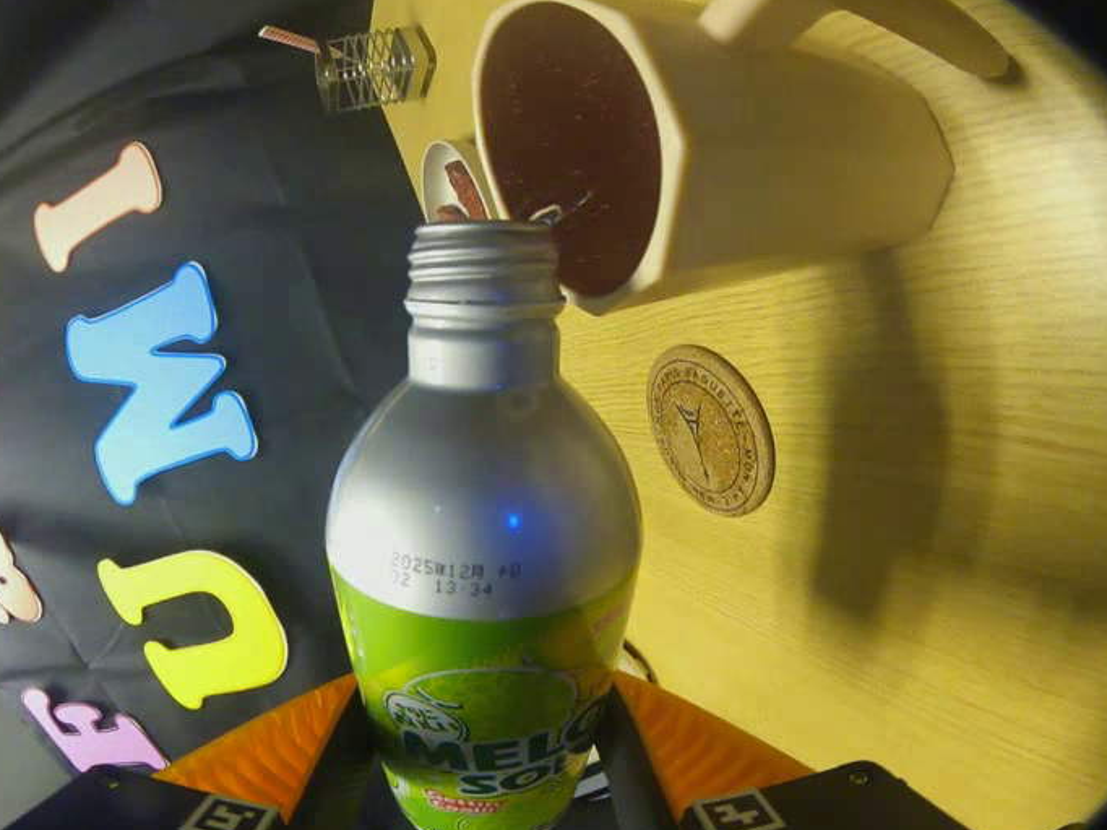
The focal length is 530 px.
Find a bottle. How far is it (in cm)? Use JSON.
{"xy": [481, 510], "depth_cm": 8.5}
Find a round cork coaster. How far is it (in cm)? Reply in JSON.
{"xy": [711, 429], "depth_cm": 25.9}
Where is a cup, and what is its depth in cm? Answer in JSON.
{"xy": [734, 153], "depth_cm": 7.1}
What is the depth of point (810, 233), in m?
0.095
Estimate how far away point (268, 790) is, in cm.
8.0
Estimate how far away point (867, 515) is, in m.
0.179
